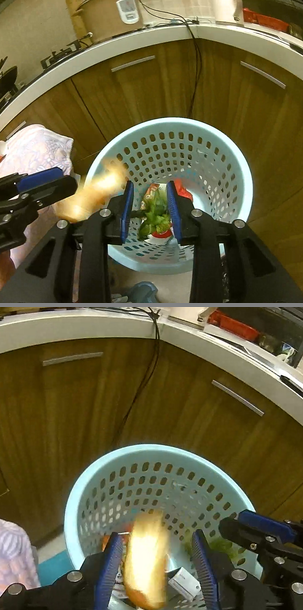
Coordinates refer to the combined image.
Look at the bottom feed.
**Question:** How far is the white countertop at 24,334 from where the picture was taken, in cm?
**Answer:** 24.8 centimetres

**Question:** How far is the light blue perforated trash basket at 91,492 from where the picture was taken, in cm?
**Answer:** 26.5 centimetres

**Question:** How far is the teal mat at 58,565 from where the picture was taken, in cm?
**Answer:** 36.6 centimetres

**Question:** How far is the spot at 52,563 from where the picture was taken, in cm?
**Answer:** 36.5 centimetres

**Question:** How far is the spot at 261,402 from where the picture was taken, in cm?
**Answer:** 39.6 centimetres

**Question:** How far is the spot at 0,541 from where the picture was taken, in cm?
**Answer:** 13.0 centimetres

